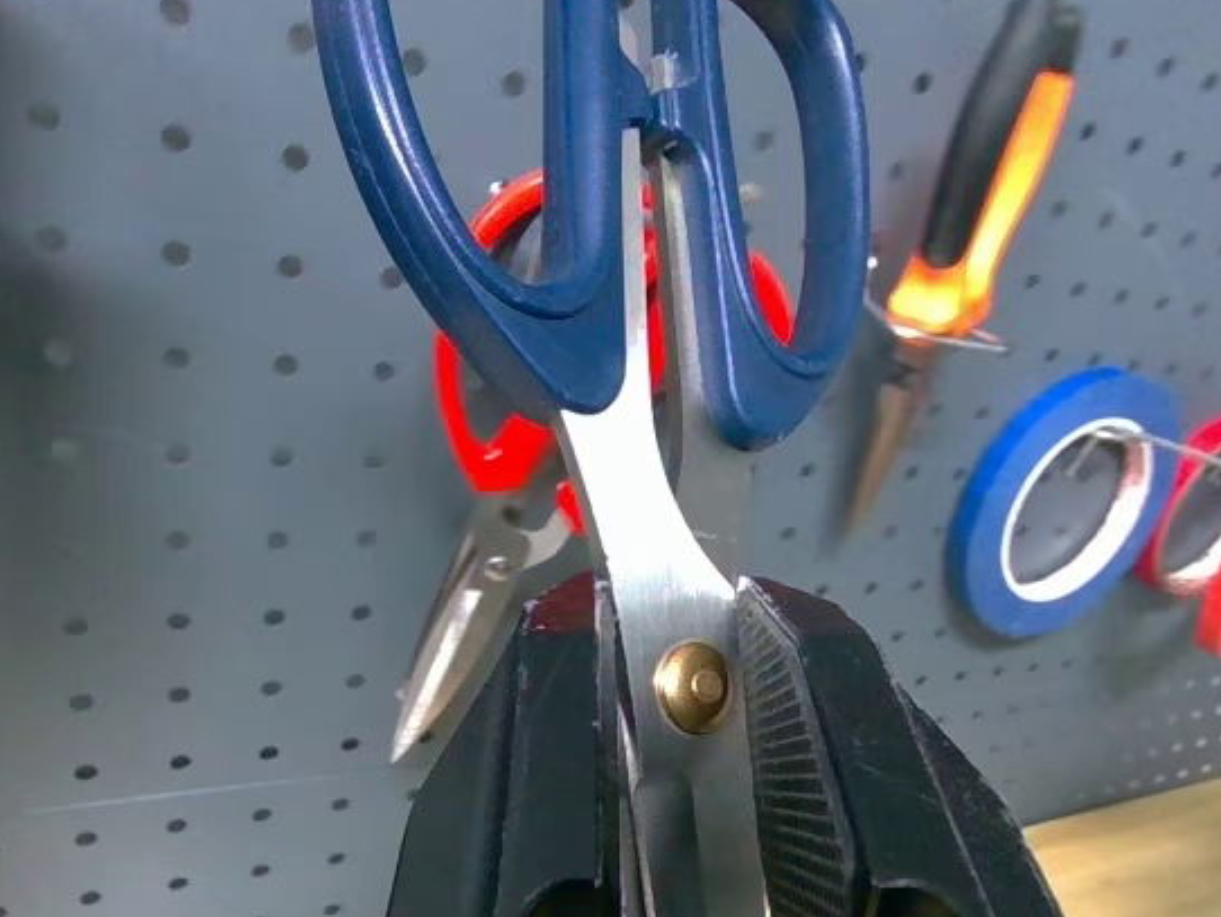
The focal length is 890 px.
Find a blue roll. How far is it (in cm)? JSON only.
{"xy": [1095, 402], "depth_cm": 32.9}
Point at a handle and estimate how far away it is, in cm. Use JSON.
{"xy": [1014, 109], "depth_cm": 24.2}
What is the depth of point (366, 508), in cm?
25.2
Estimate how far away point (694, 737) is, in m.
0.098
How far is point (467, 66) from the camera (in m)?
0.210
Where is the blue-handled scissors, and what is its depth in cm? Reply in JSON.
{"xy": [559, 341], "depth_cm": 9.6}
